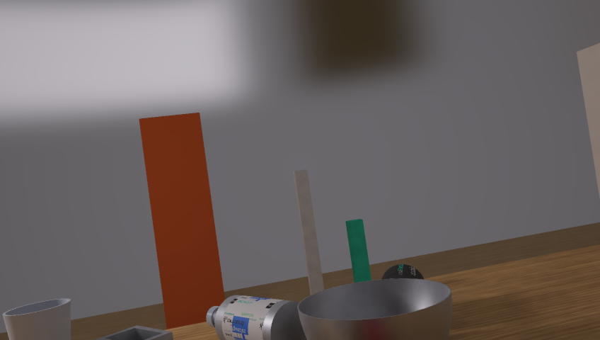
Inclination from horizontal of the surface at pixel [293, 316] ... 90°
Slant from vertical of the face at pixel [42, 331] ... 7°
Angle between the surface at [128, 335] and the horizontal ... 90°
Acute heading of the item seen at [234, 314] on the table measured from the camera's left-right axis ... 46°
